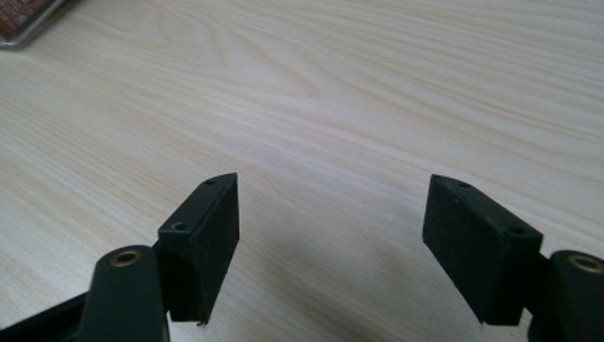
**Question:** whats closer to the camera the point at column 500, row 127 or the point at column 26, row 26
**Answer:** point at column 500, row 127

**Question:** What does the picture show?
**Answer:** Two black gripper fingers are held over a pale wood-grain surface, with a reddish-brown item with a greyish edge partly visible in the top left corner.

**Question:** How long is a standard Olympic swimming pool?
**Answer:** 50 metres

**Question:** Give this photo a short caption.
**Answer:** Robot gripper above a light wooden surface

**Question:** i need the depth for the point at column 537, row 73
[mm] Leave out the unit.
**Answer:** 162

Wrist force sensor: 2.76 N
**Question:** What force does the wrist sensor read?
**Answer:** The wrist sensor reads 2.76 N.

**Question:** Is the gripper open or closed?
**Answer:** It's open.

